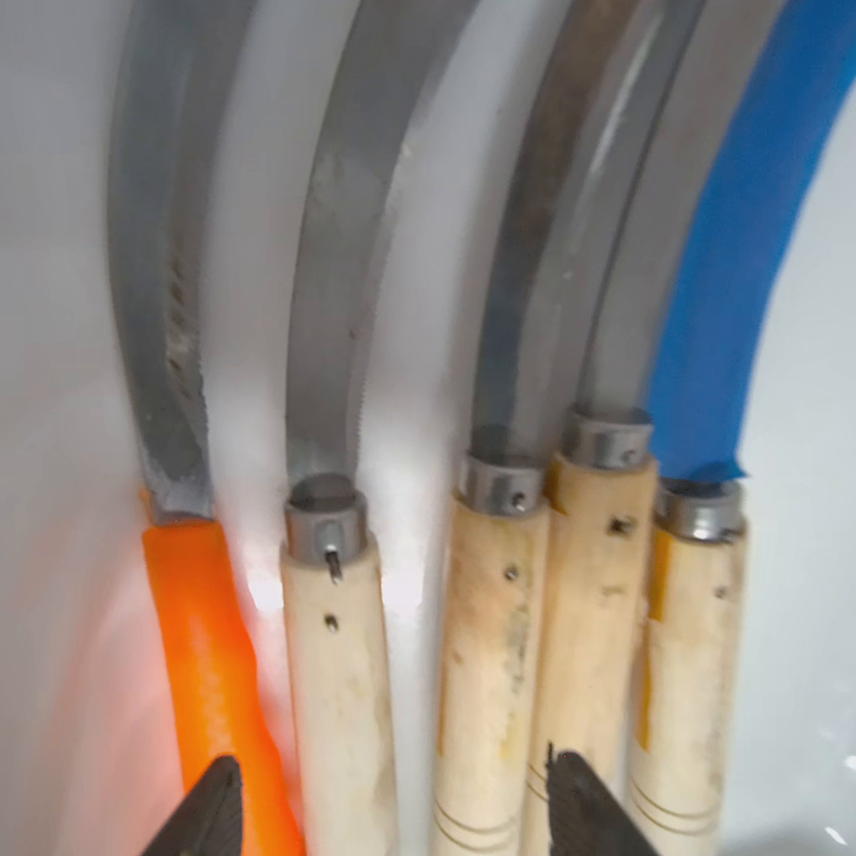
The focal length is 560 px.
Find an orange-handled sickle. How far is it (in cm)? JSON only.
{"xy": [221, 726], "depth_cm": 12.4}
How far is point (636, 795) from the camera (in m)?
0.153
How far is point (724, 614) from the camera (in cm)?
13.0
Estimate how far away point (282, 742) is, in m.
0.146
